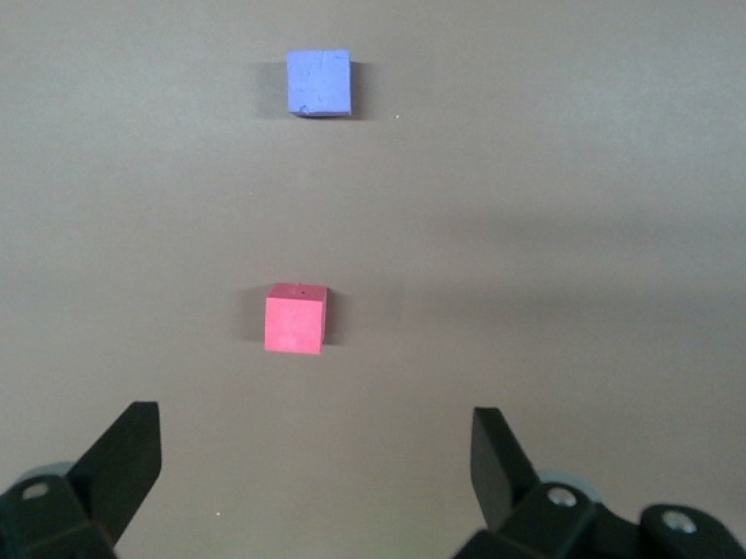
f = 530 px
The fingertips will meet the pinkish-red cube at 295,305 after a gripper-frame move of 5 centimetres left, 4 centimetres down and 39 centimetres forward.
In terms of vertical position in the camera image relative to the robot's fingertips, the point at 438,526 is further down.
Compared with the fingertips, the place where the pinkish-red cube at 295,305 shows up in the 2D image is higher.
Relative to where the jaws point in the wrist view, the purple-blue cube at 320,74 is 19 centimetres up.
